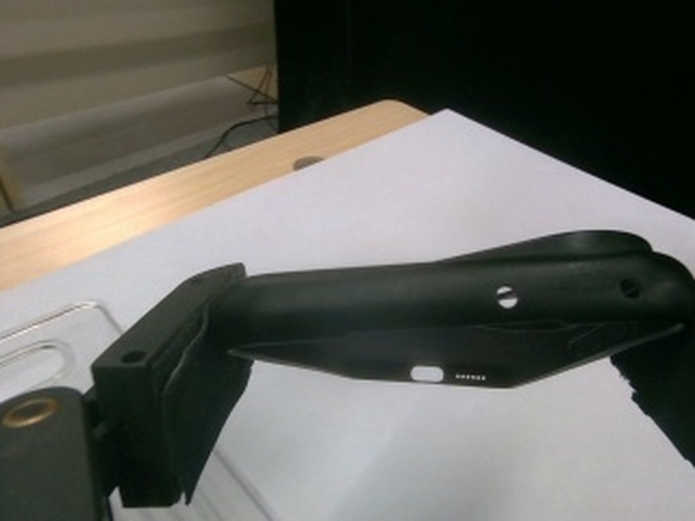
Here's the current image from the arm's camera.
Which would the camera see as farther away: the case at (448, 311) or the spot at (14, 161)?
The spot at (14, 161).
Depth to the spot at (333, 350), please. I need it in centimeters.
8.3 cm.
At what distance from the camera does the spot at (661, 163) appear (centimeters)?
94.7 cm.
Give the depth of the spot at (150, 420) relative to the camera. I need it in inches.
2.7 in.
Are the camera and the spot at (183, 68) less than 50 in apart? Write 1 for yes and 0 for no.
0
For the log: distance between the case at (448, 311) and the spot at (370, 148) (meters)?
0.509 m.
